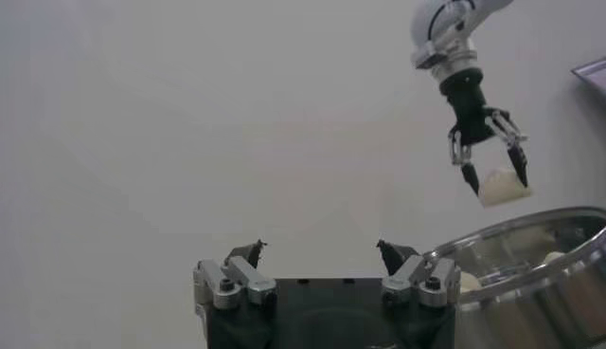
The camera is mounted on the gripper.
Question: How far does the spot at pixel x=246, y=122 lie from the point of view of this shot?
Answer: About 76.9 cm

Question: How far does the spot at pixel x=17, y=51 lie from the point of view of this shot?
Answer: About 72.2 cm

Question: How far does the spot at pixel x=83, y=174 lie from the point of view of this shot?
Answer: About 69.4 cm

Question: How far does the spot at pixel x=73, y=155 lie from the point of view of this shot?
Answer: About 69.8 cm

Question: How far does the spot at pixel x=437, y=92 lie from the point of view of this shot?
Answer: About 87.2 cm

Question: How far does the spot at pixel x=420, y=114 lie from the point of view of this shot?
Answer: About 84.6 cm

